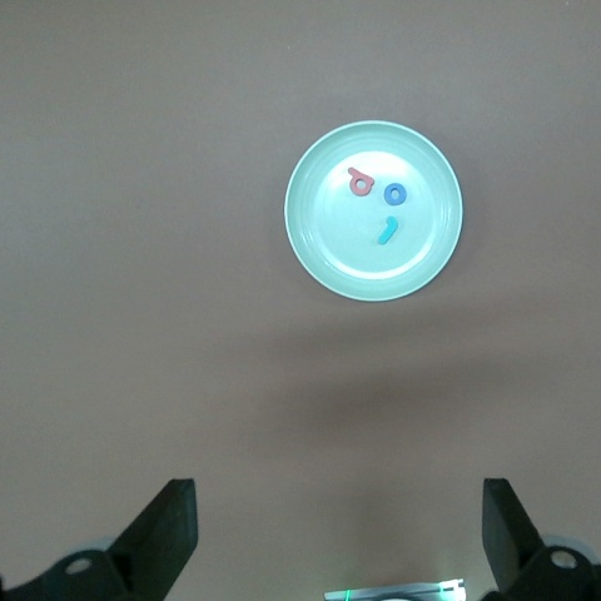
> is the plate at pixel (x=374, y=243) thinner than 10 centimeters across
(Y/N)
N
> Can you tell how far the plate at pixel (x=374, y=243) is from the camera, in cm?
About 56.3 centimeters
